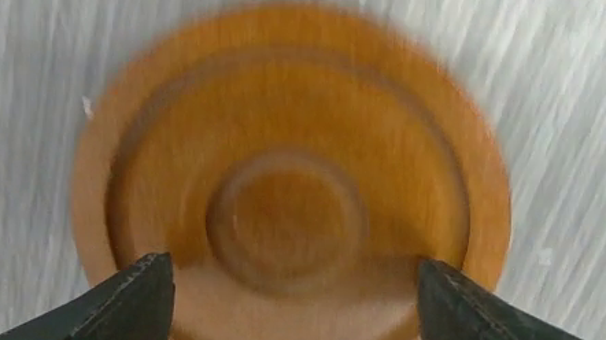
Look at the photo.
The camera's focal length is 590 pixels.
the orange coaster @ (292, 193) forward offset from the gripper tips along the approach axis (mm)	13
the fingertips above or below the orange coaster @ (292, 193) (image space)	below
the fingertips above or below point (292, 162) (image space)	below
